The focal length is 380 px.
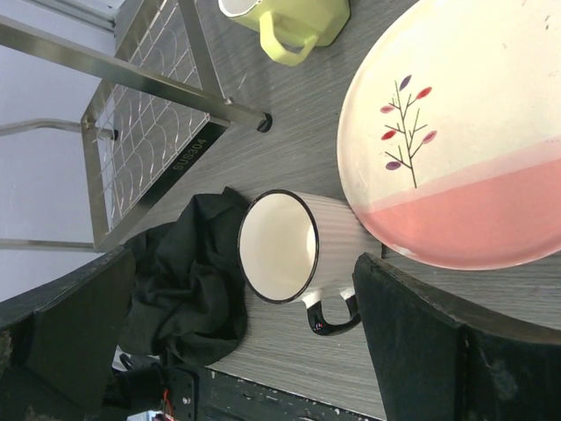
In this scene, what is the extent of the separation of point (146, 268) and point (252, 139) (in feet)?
0.73

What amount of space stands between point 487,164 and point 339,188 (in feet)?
0.46

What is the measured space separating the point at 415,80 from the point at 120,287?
0.27m

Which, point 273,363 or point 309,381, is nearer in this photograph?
point 309,381

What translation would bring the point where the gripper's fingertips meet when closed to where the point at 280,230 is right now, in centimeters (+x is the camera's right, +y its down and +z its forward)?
(1.4, -0.3, 18.4)

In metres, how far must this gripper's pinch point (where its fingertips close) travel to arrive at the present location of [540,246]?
0.19

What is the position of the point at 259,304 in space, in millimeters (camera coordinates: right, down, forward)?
(-26, 110, 440)

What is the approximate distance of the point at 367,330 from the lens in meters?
0.14

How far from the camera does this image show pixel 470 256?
0.26 m

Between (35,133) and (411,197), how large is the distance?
774 millimetres

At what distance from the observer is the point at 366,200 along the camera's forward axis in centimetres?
32.0

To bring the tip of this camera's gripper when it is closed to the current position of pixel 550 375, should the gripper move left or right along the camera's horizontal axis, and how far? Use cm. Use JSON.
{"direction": "right", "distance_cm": 5.4}

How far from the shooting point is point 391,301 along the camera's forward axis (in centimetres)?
11.5

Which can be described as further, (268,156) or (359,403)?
(268,156)

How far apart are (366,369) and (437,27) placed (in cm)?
28.4

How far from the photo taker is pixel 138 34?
0.60 metres

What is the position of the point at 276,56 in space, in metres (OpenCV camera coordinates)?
(-0.004, -0.129, 0.320)

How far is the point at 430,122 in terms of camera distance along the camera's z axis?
0.956 ft

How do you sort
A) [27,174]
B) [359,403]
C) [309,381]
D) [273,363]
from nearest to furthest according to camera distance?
1. [359,403]
2. [309,381]
3. [273,363]
4. [27,174]

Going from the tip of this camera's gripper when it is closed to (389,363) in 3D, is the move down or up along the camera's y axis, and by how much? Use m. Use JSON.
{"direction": "down", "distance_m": 0.026}

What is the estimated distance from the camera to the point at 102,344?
0.11m

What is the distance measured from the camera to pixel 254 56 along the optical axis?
18.85 inches

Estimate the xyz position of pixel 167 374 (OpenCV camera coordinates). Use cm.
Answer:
(-16.9, 24.5, 55.0)

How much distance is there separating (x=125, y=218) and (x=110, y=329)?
46.6 cm

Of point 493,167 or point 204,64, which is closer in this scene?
point 493,167

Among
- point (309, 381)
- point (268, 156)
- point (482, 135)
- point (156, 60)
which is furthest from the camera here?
point (156, 60)

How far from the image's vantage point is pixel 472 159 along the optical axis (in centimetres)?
26.8
